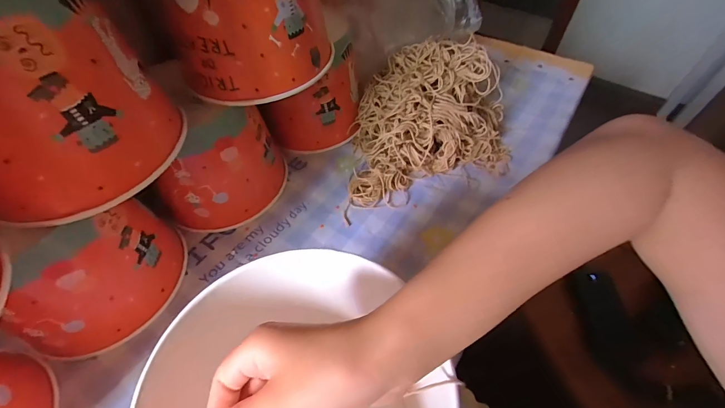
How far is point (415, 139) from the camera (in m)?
0.378
